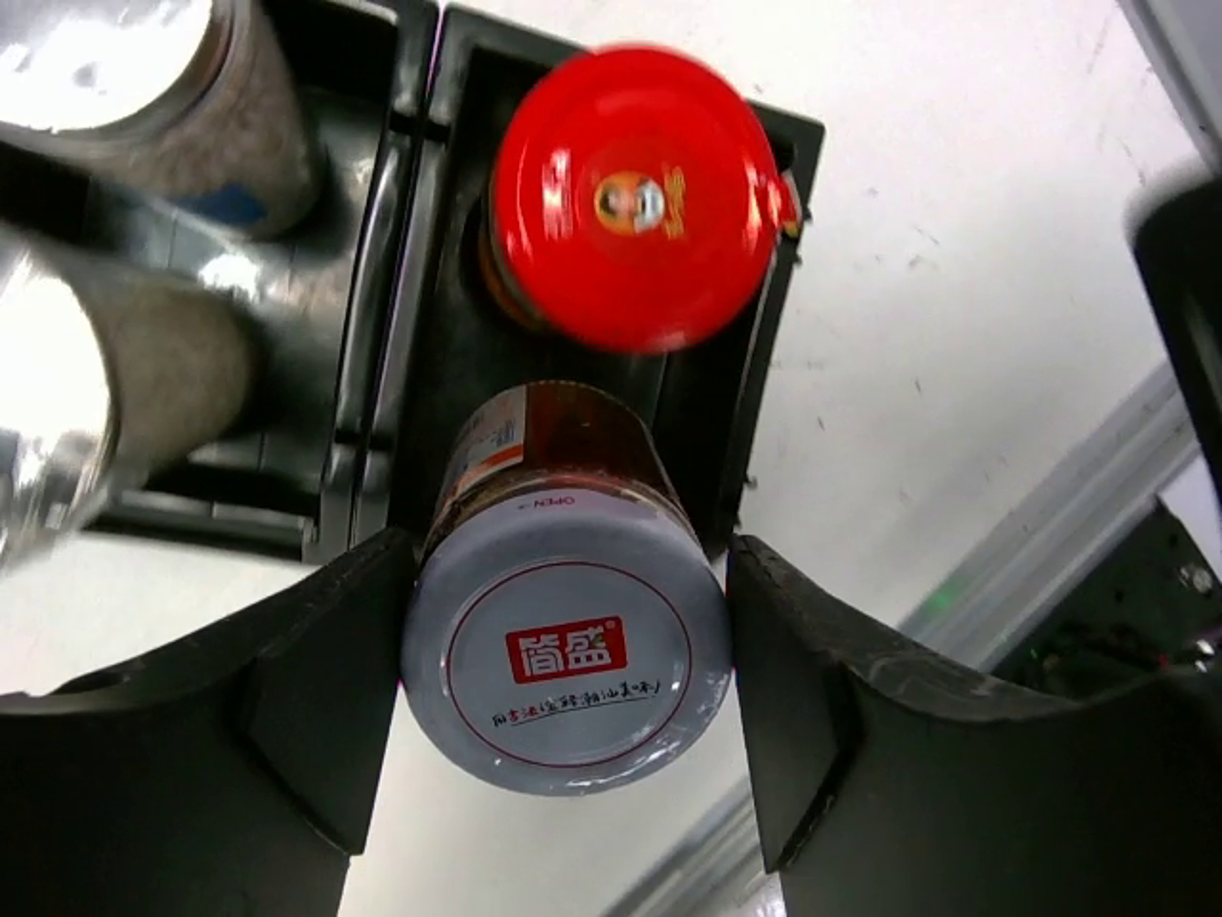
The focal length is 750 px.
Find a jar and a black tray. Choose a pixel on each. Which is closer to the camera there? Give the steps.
Jar: pixel (566, 639), depth ≈ 12.9 cm
Black tray: pixel (455, 352), depth ≈ 28.9 cm
Depths: 12.9 < 28.9
Closer: jar
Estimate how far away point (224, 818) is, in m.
0.075
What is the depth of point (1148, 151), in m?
0.347
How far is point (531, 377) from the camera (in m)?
0.298
